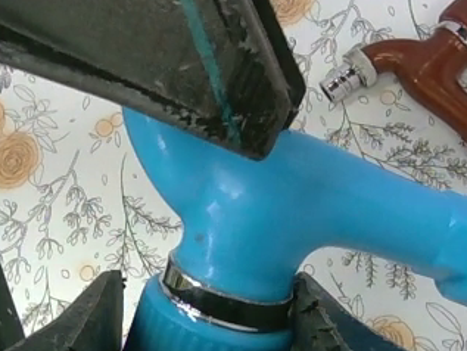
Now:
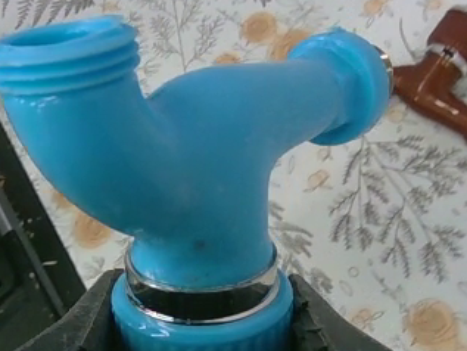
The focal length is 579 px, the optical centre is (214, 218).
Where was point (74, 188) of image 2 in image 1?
moved
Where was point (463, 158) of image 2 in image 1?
[454, 160]
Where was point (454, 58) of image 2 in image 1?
out of view
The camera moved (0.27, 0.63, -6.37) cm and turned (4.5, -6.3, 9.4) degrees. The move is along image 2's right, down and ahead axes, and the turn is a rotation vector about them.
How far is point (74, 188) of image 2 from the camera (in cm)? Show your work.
Match in image 1: it moved, so can't triangulate
Estimated depth ≈ 8.2 cm
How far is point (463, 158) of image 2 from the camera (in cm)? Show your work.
Match in image 1: (454, 160)
Lens distortion: small
With the camera's turn undone = (454, 160) rotated by (-4.5, 6.3, -9.4) degrees = (520, 158)
Disparity in x = 520 − 463 = 57 px
Pixels from centre = 520 − 214 = 306 px
Depth = (focal length × move right − pixels from centre × move ahead) ÷ disparity = (579 × 0.27 − 306 × (-6.37)) ÷ 57 = (156.33 − (-1949.22)) ÷ 57 = 2105.55 ÷ 57 = 36.9 cm
